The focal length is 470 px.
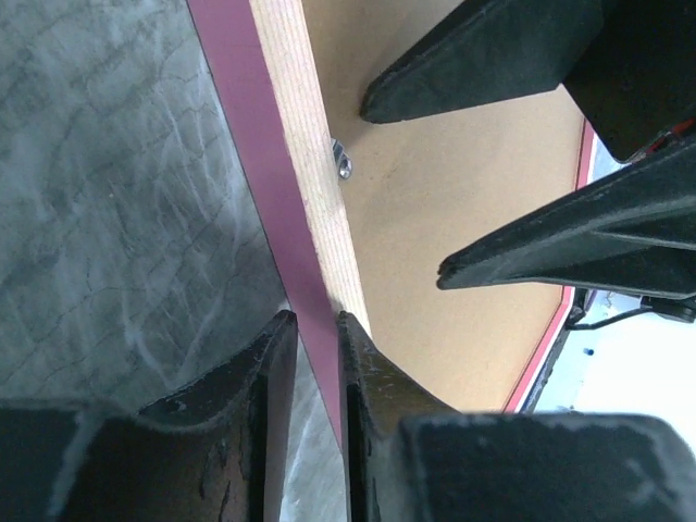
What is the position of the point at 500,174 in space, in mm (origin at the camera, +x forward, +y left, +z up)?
(258, -83, 47)

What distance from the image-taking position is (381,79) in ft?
0.44

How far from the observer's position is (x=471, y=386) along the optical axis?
0.32 m

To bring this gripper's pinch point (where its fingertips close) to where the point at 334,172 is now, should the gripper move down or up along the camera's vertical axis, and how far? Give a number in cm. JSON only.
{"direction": "up", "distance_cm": 4.2}

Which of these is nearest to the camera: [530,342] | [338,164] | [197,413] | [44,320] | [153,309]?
[197,413]

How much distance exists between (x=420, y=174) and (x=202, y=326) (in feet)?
0.35

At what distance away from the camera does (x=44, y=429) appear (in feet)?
0.10

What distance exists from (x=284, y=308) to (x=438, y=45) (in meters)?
0.09

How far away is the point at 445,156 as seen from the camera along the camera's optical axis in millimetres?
203

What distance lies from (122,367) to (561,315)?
0.47 meters

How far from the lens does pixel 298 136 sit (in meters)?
0.11

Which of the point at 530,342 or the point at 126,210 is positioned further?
the point at 530,342

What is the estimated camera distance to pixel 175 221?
11.5 cm

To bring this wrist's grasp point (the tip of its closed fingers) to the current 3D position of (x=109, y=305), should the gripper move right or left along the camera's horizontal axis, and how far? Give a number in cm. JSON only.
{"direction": "left", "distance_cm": 4.5}

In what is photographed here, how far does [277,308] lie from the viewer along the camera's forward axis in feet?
0.50

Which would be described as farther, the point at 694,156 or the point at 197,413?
the point at 694,156

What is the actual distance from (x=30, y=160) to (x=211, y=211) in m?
0.04

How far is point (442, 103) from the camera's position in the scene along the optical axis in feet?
0.49

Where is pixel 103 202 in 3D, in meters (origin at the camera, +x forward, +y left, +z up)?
(0.099, 0.052, 0.013)

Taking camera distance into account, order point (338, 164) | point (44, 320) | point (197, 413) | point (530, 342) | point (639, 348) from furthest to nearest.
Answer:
point (639, 348)
point (530, 342)
point (338, 164)
point (44, 320)
point (197, 413)

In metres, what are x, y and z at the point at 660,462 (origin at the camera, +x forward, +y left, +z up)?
(0.032, -0.021, -0.014)

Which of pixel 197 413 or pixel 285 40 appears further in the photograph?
pixel 285 40

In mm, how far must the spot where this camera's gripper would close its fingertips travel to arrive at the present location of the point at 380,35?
93

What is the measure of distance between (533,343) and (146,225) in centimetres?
40.5

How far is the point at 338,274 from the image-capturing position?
5.56 inches

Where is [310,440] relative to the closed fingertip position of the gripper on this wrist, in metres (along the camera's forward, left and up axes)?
(0.042, 0.005, -0.055)

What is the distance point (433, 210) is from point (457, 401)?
15.1 centimetres
